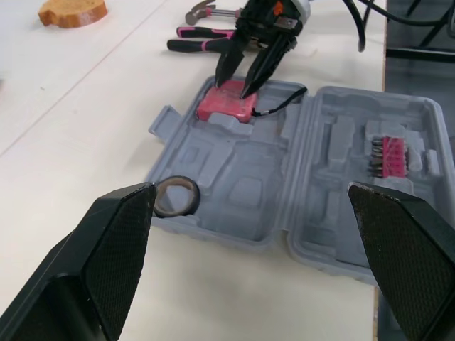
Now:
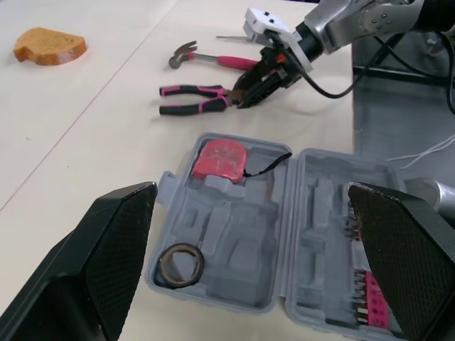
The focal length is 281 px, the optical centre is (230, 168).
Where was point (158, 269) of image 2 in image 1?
hidden
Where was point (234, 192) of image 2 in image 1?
[240, 130]
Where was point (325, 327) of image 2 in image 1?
[335, 264]
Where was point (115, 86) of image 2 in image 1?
[130, 42]
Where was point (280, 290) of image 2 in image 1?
[282, 224]
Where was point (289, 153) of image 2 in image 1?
[304, 89]
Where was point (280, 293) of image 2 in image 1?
[282, 227]
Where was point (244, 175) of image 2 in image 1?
[252, 114]
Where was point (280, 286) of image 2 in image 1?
[282, 220]
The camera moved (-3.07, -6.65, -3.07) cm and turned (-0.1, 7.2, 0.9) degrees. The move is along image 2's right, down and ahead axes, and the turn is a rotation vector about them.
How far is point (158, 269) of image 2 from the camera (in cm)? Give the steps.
In image 1: hidden, so can't triangulate
Depth ~ 26.3 cm
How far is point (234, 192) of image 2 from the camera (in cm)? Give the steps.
In image 1: (240, 130)
Lens distortion: small
With the camera's turn undone = (240, 130) rotated by (0.1, -7.2, -0.9) degrees = (204, 129)
Disparity in y = 129 - 192 = -63 px
Pixels from centre = 129 - 168 = -39 px
Depth = (focal length * move down - pixels from centre * move ahead) / disparity = (281 * (-6.65) - (-39) * (-3.07)) / (-63) = (-1868.65 - 119.73) / (-63) = -1988.38 / (-63) = 31.6 cm
